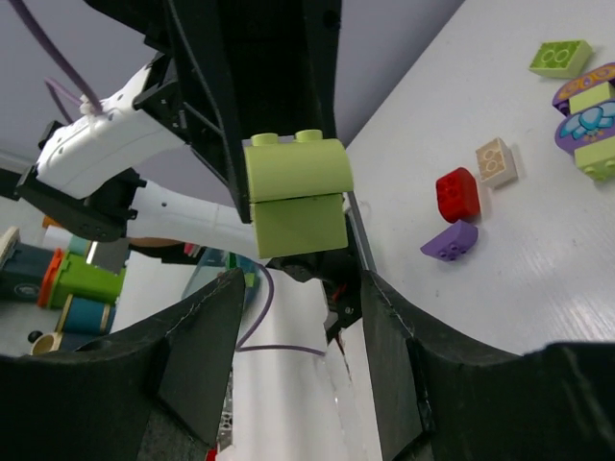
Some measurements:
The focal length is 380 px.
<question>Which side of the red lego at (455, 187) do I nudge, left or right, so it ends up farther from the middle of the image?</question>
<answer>left</answer>
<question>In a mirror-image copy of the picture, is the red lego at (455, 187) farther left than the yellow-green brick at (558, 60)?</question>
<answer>no</answer>
